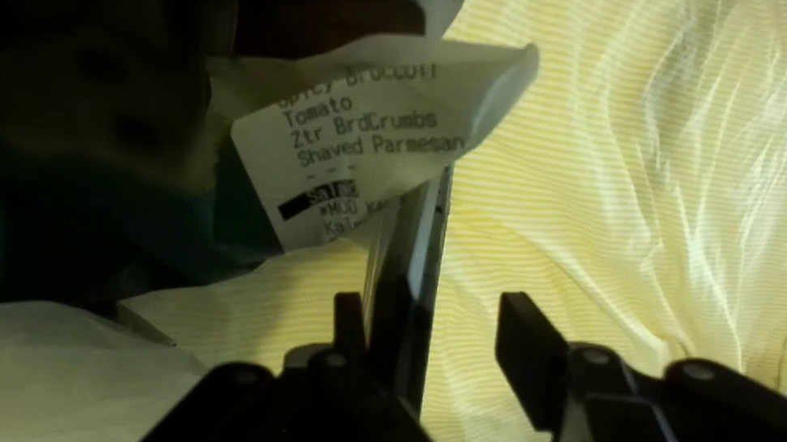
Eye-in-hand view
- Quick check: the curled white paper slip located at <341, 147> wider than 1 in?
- Yes.
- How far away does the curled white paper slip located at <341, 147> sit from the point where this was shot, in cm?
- 15.4 cm, roughly.
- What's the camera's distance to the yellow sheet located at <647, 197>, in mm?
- Close to 697 mm.
